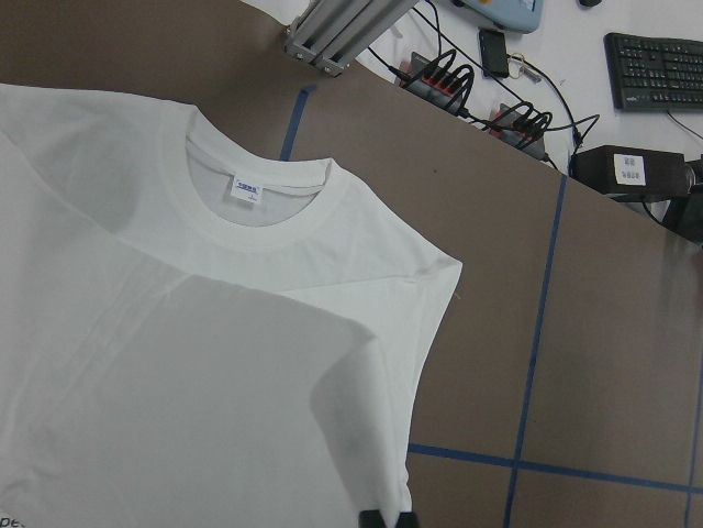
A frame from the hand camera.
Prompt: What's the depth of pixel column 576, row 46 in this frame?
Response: 92.8 centimeters.

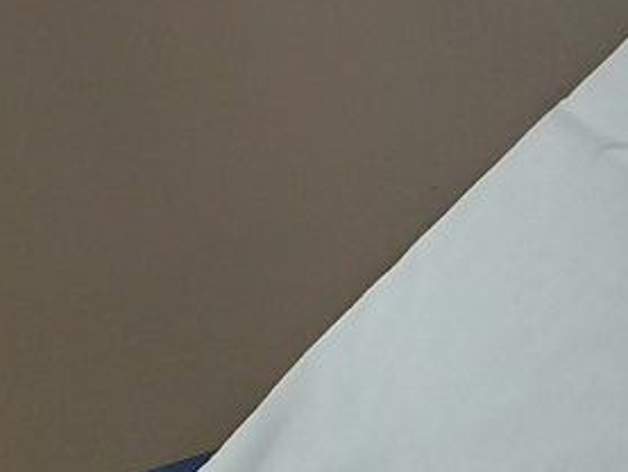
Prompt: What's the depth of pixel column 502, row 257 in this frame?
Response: 43.7 centimeters.

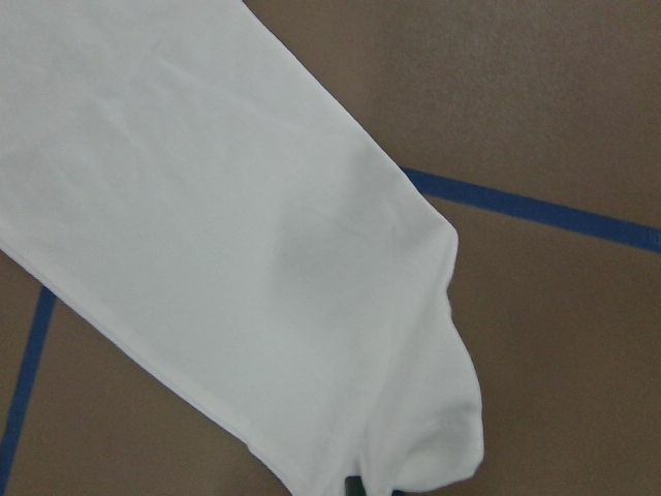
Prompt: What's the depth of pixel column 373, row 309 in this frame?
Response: 22.3 centimeters.

